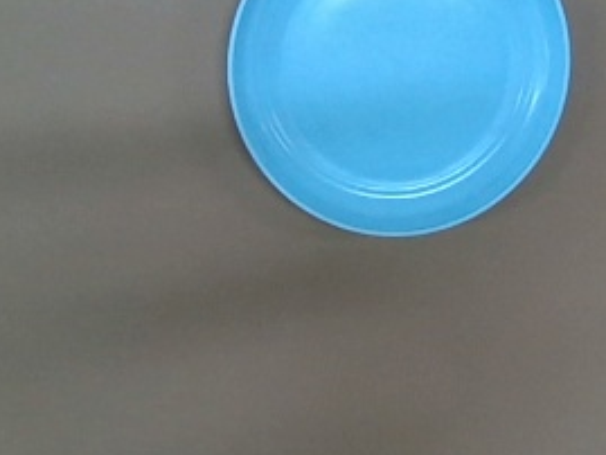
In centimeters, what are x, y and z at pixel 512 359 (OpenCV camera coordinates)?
(14.2, 8.9, 58.2)

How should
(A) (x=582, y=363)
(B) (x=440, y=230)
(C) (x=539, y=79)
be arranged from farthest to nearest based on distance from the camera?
(A) (x=582, y=363) → (B) (x=440, y=230) → (C) (x=539, y=79)

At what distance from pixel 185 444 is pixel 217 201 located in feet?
0.547

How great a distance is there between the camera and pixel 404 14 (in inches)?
19.70

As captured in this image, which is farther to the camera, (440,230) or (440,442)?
(440,442)

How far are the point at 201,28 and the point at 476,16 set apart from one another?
160mm

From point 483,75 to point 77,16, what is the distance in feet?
0.772

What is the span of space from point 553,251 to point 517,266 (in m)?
0.026

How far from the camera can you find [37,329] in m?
0.552

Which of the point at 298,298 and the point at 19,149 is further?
the point at 298,298

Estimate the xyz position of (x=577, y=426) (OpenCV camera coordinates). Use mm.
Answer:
(193, 140, 603)

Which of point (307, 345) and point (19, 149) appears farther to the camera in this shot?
point (307, 345)

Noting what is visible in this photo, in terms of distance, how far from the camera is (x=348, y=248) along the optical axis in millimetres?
549

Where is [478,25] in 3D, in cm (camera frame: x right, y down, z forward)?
(10.4, -11.9, 50.5)

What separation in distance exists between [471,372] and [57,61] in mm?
325

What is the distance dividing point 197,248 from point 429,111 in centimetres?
16.4

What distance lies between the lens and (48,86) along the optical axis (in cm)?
50.5

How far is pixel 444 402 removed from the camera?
1.929ft

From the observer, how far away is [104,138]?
0.516m

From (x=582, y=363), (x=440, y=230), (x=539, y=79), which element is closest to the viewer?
(x=539, y=79)

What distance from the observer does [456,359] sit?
0.579 metres

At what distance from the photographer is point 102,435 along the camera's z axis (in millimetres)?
577

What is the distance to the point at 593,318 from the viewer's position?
1.892 ft
